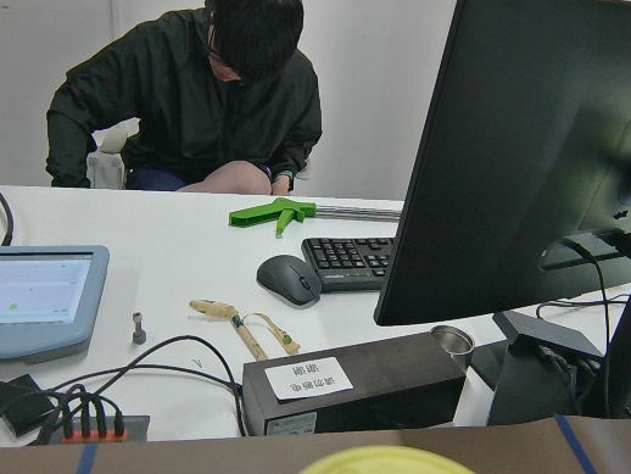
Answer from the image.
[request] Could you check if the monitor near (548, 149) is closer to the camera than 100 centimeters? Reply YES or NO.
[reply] YES
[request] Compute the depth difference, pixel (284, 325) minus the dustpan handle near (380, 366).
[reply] I don't see any dustpan handle in this image.
